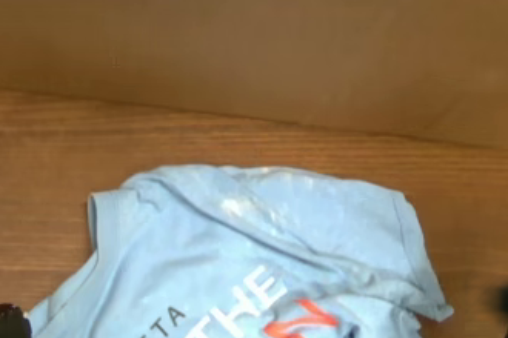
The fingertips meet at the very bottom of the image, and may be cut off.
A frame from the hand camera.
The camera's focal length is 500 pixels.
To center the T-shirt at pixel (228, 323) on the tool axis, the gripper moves 35 millimeters to the left and 230 millimeters down.
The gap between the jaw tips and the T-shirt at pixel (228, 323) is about 332 millimeters.
